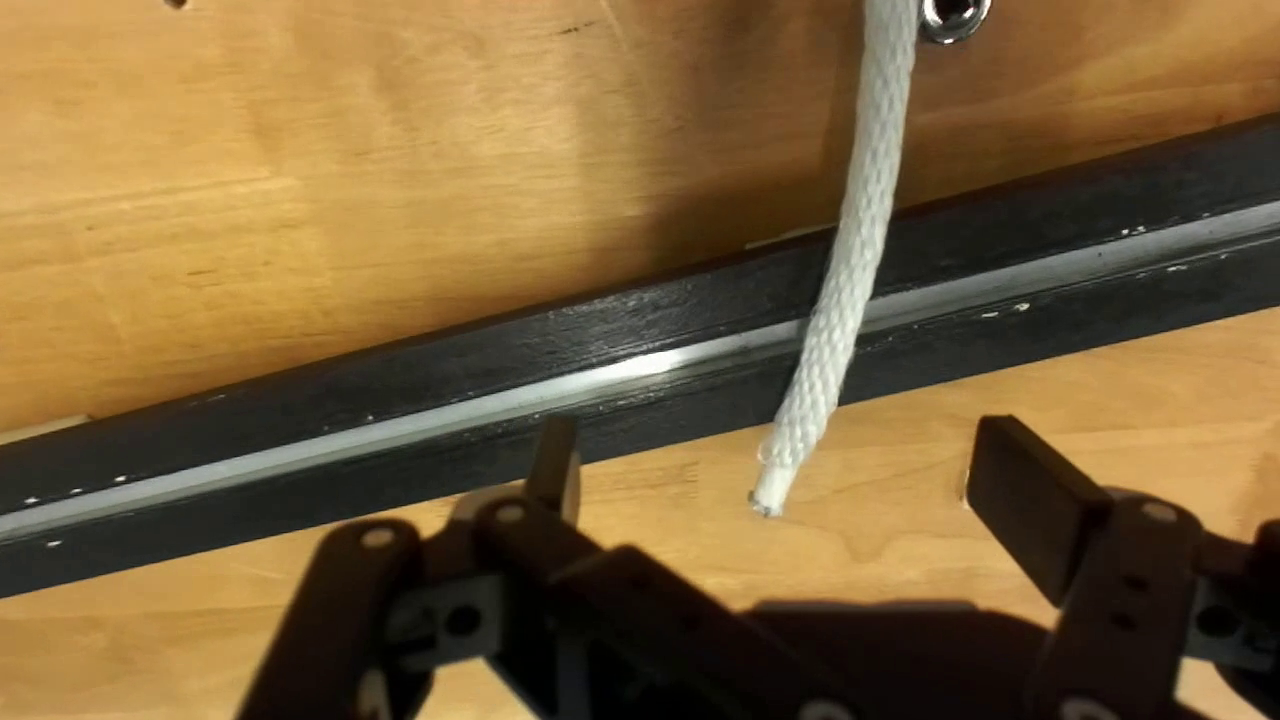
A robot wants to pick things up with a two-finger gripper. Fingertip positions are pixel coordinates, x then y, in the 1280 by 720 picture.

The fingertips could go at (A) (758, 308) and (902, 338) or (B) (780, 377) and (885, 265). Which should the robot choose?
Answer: A

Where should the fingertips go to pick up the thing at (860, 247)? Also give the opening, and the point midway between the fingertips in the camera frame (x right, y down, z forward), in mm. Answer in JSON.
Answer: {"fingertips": [[768, 358], [866, 374]], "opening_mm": 39, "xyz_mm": [67, 1, 281]}

